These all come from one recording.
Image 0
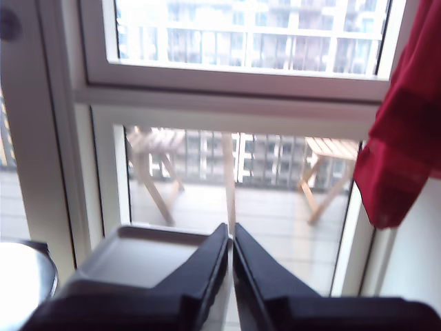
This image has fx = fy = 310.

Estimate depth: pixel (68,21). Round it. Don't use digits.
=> fifty-seven centimetres
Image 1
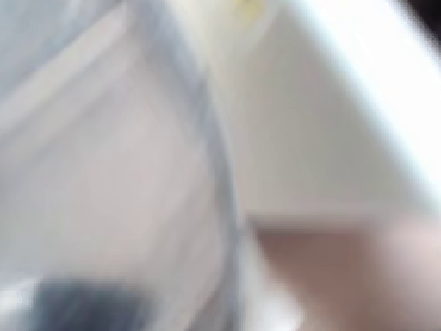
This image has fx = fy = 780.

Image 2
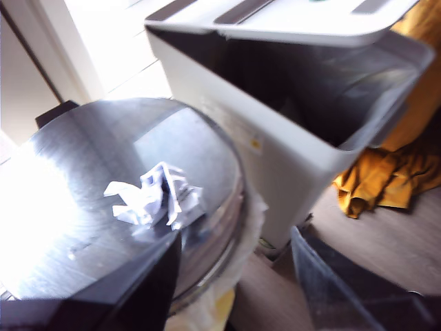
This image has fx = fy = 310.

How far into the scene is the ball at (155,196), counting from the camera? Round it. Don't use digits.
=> twenty-nine centimetres
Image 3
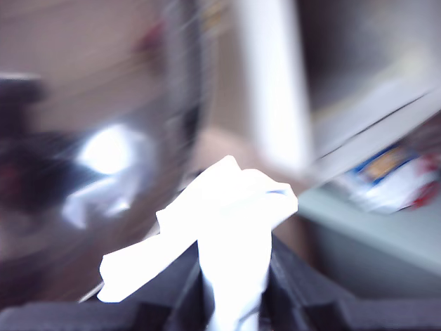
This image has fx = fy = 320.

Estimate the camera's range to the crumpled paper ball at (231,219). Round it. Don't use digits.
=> ten centimetres
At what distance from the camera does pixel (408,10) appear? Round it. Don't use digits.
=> thirty-one centimetres
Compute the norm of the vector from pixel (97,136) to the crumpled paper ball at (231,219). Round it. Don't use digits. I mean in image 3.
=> ten centimetres
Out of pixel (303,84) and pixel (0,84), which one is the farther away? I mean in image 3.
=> pixel (303,84)
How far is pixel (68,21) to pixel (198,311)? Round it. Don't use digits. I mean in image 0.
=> sixty-four centimetres
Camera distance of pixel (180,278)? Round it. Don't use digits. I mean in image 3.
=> nine centimetres
